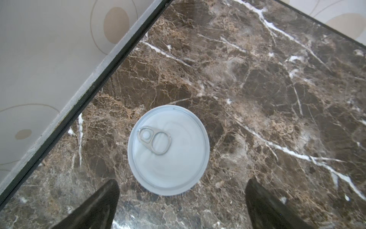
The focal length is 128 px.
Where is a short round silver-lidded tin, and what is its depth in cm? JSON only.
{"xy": [168, 151], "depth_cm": 11.9}
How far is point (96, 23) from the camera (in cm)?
20.3
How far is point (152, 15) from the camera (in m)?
0.271
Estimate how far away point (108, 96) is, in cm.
19.3
